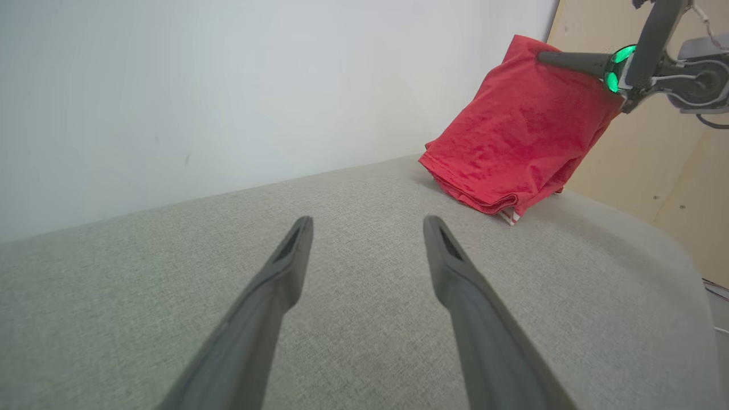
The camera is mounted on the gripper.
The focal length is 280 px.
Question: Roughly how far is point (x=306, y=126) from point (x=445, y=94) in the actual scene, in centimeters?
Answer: approximately 38.5 cm

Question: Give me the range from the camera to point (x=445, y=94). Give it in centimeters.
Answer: approximately 70.5 cm

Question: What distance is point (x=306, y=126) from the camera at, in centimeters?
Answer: approximately 51.5 cm

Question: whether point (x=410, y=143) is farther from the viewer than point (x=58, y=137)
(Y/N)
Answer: Y

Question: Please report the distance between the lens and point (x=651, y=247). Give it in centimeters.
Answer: approximately 31.1 cm

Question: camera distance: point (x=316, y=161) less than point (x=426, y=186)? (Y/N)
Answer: N

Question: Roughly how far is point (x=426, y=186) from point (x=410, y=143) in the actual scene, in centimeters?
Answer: approximately 28.5 cm

